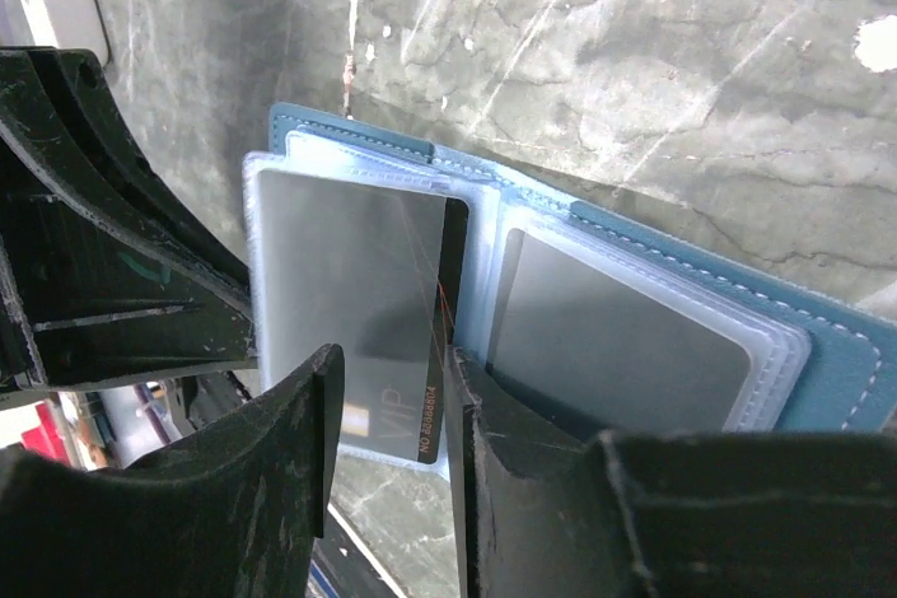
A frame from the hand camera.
Would the gripper have to move left or right to meet the card holder @ (x=795, y=363)?
Answer: Right.
